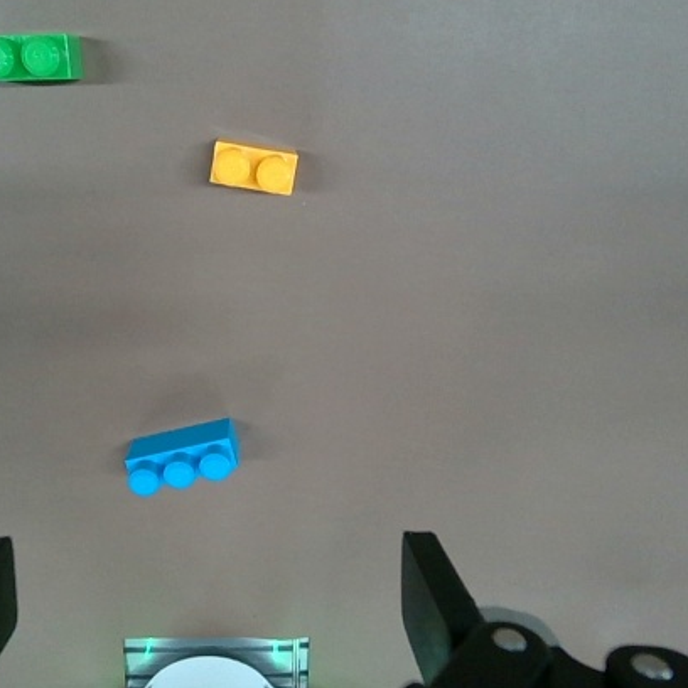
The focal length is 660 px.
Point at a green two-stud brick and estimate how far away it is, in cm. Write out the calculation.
Pixel: (9, 56)
Edge pixels: (29, 34), (29, 80)
Size in the image = 80 - 34 = 46 px
True size ~ 3.0 cm
Depth = focal length * true size / size in the image = 660 * 3.0 / 46 = 43.0 cm
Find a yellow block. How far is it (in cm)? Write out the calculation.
Pixel: (265, 169)
Edge pixels: (213, 161), (294, 173)
Size in the image = sqrt((294 - 213)**2 + (173 - 161)**2) = 82 px
True size ~ 5.9 cm
Depth = focal length * true size / size in the image = 660 * 5.9 / 82 = 47.5 cm
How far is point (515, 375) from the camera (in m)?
0.586
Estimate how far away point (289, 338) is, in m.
0.574
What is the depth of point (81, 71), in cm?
50.0
